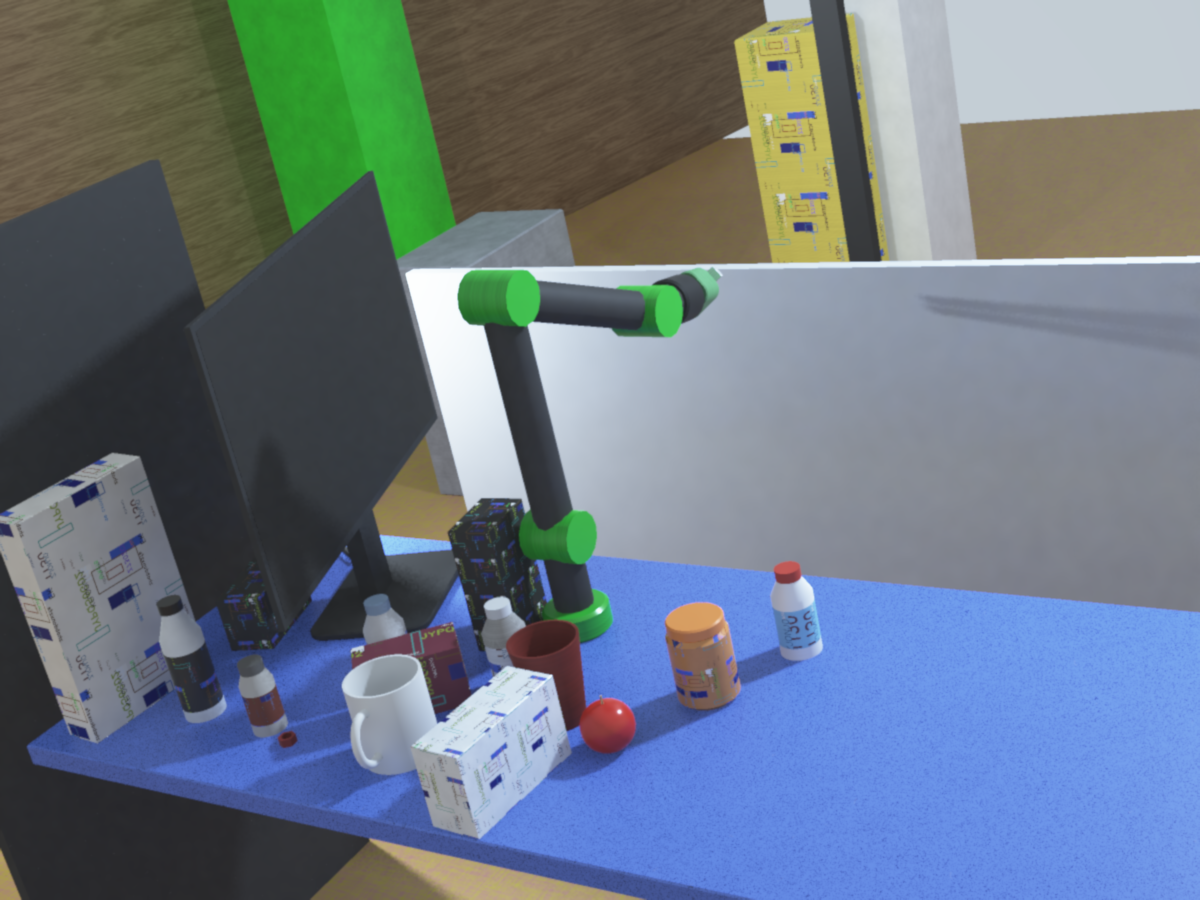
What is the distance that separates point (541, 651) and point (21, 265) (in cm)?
88.7

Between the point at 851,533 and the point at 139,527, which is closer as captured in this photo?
the point at 139,527

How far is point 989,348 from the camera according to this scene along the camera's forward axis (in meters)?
2.26

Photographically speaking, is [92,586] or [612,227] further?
[612,227]

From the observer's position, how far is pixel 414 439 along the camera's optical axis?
2.45m

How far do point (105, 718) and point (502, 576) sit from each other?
0.53m

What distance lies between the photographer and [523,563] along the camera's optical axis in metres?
2.12

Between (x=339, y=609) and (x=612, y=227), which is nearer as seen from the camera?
(x=339, y=609)

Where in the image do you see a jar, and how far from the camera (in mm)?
(701,656), 1864 mm

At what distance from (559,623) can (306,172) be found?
10.913ft

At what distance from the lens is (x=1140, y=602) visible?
2.31 m

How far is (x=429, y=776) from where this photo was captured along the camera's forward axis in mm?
1764

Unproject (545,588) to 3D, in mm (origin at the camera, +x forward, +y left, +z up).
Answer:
(2251, 72, -182)

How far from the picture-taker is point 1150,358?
2148 mm

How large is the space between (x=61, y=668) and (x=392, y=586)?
453 mm

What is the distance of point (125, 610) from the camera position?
2.13 m

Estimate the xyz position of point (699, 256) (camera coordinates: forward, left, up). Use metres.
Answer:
(5.549, -0.322, 0.627)

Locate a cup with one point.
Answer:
[554, 660]

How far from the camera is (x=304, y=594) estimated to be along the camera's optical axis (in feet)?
6.75
